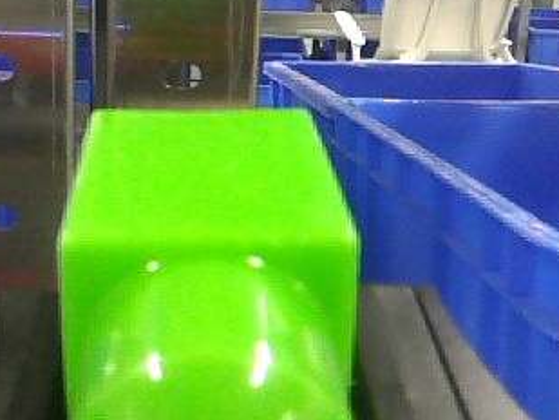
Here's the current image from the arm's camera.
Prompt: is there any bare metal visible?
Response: Yes, there is.

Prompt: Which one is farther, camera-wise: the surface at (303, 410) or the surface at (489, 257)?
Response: the surface at (489, 257)

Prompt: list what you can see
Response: A shiny green block-like object, blue plastic bins, metal plates with holes and a whitish object at the back.

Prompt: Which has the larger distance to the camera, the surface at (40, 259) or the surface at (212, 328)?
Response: the surface at (40, 259)

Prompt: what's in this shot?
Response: A glossy, boxy object fills the near view next to plastic bins, with metal parts and a pale object behind.

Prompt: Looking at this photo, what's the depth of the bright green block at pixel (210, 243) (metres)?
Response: 0.092 m

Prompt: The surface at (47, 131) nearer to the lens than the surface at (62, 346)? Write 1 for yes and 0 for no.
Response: 0

